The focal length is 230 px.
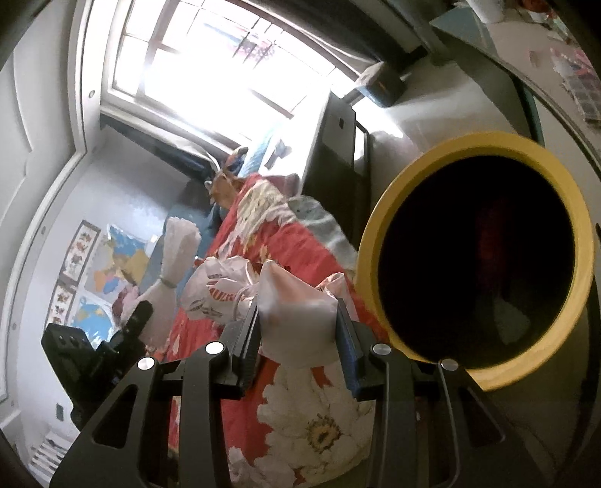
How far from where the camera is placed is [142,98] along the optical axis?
1.99m

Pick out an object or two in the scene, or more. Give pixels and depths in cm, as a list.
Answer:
- white plastic bag [295, 316]: 10.3 cm
- foam netting [174, 248]: 19.7 cm

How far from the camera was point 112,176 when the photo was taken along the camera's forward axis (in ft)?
8.34

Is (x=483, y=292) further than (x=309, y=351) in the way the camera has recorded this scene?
Yes

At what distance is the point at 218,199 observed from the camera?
1127 millimetres

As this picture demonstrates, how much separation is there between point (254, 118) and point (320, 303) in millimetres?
2735

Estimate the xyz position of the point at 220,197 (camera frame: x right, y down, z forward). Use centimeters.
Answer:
(-40.7, -23.8, 111.4)

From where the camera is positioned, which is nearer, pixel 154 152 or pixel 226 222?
pixel 226 222

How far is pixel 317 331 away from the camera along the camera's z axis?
10.4cm

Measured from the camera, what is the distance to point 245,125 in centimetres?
244.1

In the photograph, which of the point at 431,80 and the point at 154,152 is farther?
the point at 154,152

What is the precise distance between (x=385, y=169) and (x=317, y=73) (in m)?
1.42

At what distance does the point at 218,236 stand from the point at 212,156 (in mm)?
2068

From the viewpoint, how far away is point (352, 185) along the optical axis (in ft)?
3.46

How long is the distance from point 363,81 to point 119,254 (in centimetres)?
333.2

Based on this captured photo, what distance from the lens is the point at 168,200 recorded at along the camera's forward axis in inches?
119.09

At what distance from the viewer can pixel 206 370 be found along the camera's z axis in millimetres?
60

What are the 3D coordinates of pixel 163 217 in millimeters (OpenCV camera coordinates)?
(-1980, -388, 2939)
